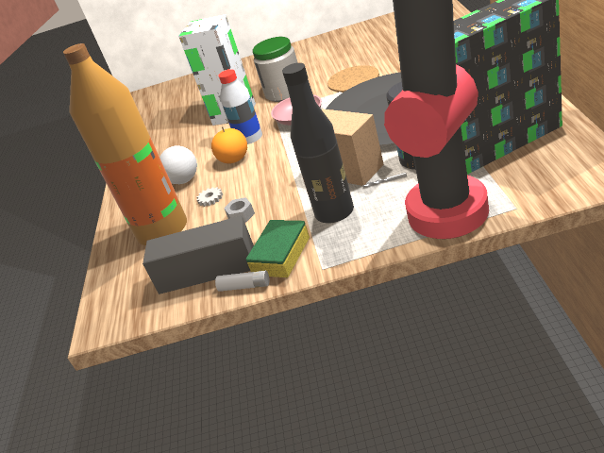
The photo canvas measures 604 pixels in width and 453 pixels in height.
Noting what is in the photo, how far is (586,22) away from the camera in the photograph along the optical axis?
112.9 cm

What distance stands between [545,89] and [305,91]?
0.361 m

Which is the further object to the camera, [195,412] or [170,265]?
[195,412]

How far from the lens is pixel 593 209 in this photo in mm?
846

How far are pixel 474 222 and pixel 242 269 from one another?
1.043 ft

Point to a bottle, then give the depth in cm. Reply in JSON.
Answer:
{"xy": [316, 150], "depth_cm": 88.4}

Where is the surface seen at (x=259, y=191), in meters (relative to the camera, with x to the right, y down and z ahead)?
(-0.070, -0.058, 1.078)

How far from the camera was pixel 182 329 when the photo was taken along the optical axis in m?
0.873

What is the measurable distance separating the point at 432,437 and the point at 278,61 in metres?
0.907

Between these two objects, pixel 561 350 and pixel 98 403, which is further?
pixel 98 403

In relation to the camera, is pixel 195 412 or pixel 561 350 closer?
pixel 561 350

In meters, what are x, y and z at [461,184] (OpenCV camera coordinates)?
(0.203, -0.054, 0.843)

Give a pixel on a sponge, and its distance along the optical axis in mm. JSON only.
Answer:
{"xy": [278, 247], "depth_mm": 891}

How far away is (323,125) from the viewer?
87.7 centimetres

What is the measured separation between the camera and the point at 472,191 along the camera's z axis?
873mm

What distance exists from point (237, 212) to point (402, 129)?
320mm

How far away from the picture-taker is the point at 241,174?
3.728ft

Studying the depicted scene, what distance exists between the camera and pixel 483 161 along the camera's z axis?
96.5 centimetres

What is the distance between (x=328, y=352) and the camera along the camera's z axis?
1.805 metres
